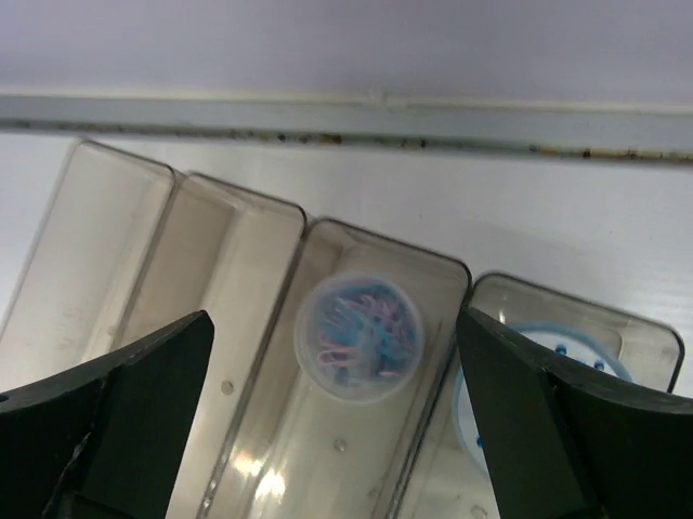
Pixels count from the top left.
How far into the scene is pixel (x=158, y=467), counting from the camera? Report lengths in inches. I'd say 4.2 inches.
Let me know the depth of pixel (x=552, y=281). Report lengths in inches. About 8.7 inches.
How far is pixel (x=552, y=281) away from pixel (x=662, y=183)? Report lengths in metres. That's roughly 0.073 metres.
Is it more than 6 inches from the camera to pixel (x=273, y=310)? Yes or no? Yes
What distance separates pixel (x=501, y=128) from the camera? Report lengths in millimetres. Estimated at 249 millimetres.
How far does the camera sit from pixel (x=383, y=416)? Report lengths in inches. Estimated at 9.2 inches.
